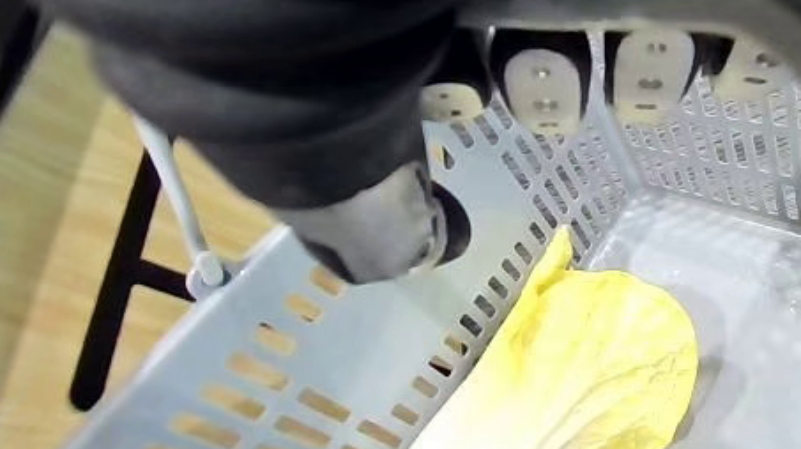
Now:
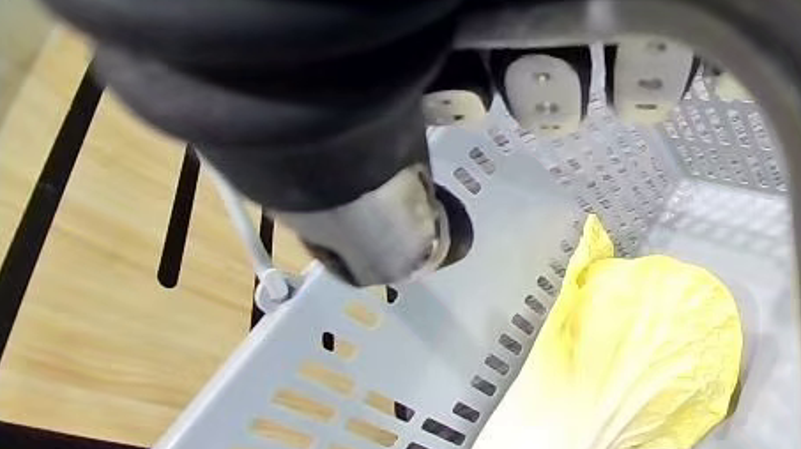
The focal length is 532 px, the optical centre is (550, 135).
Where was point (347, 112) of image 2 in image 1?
on the gripper
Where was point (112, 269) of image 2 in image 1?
hidden
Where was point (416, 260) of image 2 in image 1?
on the gripper
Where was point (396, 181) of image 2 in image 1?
on the gripper
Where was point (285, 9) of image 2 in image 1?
on the gripper
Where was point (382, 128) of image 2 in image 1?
on the gripper
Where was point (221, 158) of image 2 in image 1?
on the gripper
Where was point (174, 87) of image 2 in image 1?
on the gripper
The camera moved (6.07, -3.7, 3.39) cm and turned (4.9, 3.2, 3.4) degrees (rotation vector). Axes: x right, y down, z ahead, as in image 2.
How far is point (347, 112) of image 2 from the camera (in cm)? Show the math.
Same point in image 1: it moves with the camera, so can't triangulate
Estimated depth ≈ 6.5 cm
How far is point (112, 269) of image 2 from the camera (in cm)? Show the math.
Same point in image 1: hidden, so can't triangulate
Estimated depth ≈ 31.3 cm
